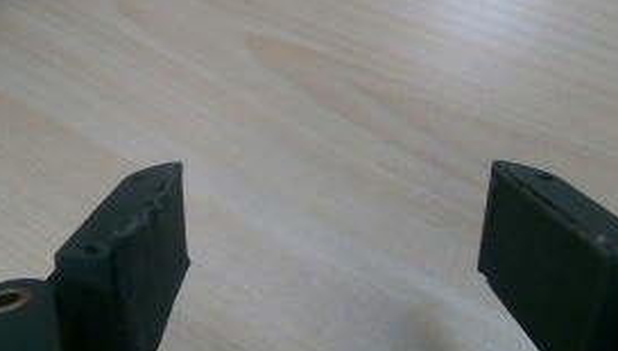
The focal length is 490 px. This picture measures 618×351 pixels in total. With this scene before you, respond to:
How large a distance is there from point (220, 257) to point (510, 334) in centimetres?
8.3

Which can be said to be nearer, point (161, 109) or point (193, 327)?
point (193, 327)

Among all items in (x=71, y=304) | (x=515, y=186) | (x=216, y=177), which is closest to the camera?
(x=71, y=304)

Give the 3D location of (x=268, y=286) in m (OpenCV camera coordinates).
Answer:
(-0.012, 0.032, 0.142)

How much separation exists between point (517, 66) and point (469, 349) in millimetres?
104

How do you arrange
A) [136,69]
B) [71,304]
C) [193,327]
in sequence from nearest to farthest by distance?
1. [71,304]
2. [193,327]
3. [136,69]

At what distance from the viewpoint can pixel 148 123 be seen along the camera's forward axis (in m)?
0.169

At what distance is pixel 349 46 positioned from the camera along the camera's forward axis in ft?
0.612

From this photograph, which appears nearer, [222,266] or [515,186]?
[515,186]

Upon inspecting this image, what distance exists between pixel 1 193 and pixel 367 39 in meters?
0.140

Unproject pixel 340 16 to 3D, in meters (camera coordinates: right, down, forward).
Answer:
(0.012, -0.063, 0.194)

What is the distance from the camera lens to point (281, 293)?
0.463 feet

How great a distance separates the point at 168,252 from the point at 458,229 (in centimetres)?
9.5

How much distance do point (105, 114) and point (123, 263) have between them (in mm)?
118

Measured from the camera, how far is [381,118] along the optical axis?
0.170 metres

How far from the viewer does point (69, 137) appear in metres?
0.166

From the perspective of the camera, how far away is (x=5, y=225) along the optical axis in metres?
0.150

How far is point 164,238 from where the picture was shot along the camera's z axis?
0.085m

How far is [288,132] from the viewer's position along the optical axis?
0.168m

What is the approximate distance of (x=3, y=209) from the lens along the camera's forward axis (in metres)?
0.153

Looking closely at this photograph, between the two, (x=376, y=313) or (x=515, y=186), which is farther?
(x=376, y=313)

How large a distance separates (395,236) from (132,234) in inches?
3.70

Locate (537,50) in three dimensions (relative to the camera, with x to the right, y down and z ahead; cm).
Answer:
(8.5, -4.7, 18.6)
